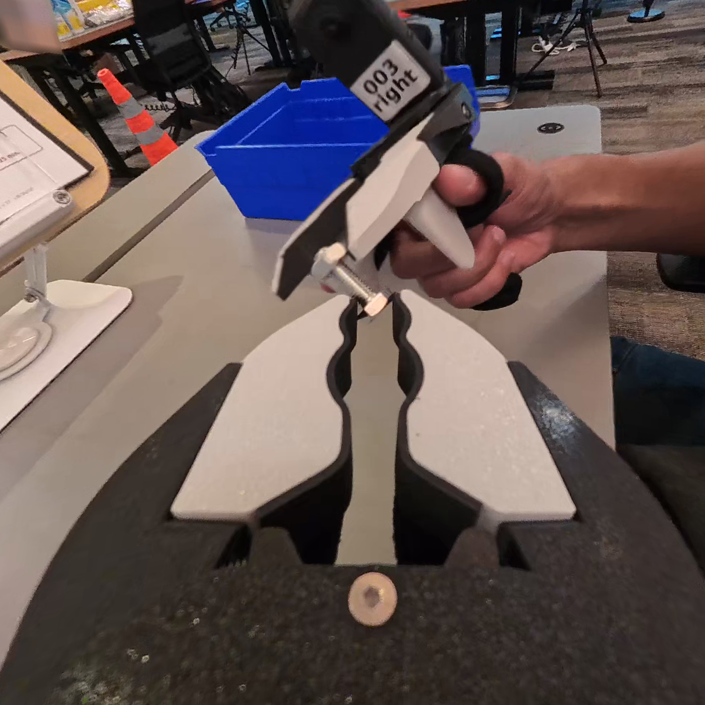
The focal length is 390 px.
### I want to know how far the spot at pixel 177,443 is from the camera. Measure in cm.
The depth is 7.8 centimetres.

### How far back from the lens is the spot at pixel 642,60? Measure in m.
2.221 metres, roughly.

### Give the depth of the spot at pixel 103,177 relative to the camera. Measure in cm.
Around 40.1 centimetres.

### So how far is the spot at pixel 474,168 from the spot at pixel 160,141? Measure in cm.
Approximately 204.4 centimetres.

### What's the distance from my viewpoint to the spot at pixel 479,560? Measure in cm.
Depth: 5.7 centimetres.

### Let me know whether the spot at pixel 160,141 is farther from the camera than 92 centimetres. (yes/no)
yes

